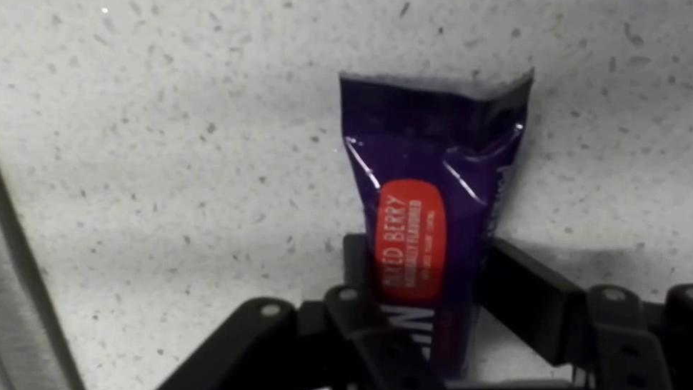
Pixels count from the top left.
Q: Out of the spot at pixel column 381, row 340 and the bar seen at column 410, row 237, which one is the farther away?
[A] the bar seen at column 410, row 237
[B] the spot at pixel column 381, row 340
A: A
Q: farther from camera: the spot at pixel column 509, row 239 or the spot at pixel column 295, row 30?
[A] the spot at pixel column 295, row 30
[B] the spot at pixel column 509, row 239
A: B
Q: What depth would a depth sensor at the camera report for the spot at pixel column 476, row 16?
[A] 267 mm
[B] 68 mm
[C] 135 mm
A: C
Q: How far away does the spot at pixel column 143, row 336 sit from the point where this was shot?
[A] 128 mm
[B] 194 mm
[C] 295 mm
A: B
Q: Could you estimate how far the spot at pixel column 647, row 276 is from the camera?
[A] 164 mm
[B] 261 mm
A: A
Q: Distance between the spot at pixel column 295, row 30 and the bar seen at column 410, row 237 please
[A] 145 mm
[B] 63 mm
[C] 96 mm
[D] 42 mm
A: B
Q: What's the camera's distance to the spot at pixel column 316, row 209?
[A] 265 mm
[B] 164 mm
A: B
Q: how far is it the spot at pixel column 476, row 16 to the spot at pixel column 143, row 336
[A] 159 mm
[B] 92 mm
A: A
